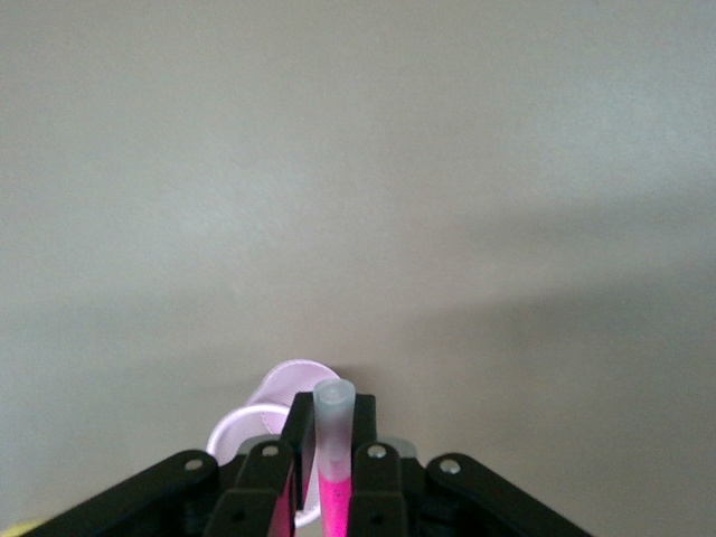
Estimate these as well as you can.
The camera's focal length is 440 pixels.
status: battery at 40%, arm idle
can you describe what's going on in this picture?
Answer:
a black two-fingered gripper is at the bottom of the view, with a tube-shaped object, clear-whitish at one end and bright pink at the other, between its fingers. just behind it are some pale pink, cup-like things on a plain greyish surface. a bit of something yellow peeks in at the bottom left corner.
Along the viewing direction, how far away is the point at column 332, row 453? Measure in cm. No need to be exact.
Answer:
In this image, the depth of the point at column 332, row 453 is roughly 15 centimeters.
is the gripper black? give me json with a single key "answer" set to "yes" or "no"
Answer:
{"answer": "yes"}
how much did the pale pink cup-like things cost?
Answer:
can't tell from a photo
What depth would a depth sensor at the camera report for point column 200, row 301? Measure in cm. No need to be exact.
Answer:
Along the camera's viewing axis, point column 200, row 301 is 38 centimeters out.
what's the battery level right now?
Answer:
the battery is at 40%.
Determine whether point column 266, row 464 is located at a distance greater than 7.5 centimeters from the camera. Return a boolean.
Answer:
true
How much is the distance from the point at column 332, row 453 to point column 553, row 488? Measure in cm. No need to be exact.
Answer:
The segment joining the point at column 332, row 453 and point column 553, row 488 has a length of 30 centimeters.
